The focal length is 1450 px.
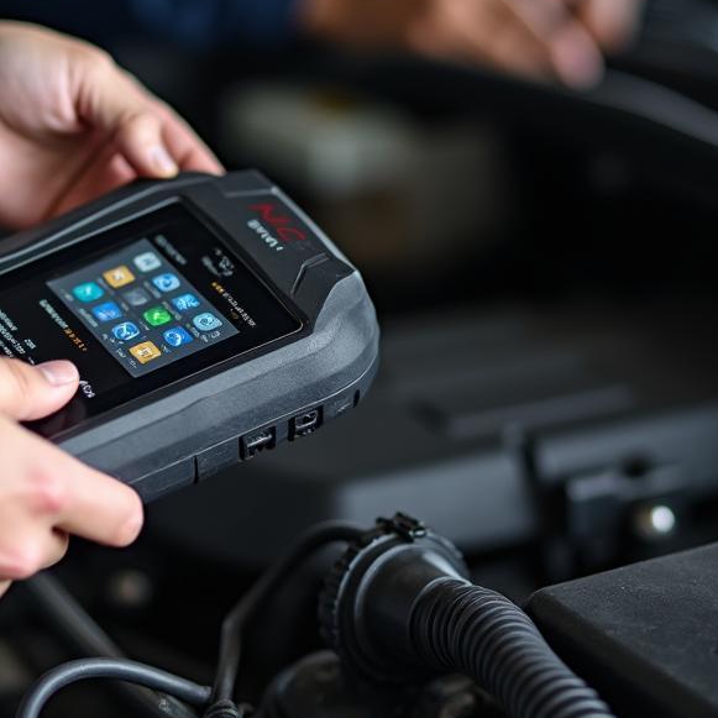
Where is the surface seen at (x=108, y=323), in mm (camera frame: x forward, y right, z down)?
(720, -125, -18)

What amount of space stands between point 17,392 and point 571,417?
439mm

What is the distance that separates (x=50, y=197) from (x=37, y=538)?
40 centimetres

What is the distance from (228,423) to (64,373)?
8 cm

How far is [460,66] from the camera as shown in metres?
1.28

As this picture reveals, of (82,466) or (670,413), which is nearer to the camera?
(82,466)

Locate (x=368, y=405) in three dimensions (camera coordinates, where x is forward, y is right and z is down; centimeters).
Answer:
(93, 1, 3)

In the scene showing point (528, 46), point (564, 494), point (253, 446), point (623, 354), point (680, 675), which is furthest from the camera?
point (528, 46)

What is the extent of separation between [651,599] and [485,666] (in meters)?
0.09

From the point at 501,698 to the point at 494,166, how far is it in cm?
92

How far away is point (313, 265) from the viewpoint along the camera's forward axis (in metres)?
0.73

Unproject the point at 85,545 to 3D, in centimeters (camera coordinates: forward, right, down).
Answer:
(95, -18, 12)

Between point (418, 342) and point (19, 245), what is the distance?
0.37 m

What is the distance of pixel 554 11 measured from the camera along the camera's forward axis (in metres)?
1.43

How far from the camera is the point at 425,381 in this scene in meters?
0.98

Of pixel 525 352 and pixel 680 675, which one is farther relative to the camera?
pixel 525 352

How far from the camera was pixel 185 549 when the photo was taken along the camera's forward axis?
0.86 metres

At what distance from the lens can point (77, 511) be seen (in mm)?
578

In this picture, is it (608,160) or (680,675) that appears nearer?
(680,675)

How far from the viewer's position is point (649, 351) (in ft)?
3.41

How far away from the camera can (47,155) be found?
910mm

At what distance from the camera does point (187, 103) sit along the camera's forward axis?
1.50m

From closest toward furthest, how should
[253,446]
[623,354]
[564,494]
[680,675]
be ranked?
1. [680,675]
2. [253,446]
3. [564,494]
4. [623,354]
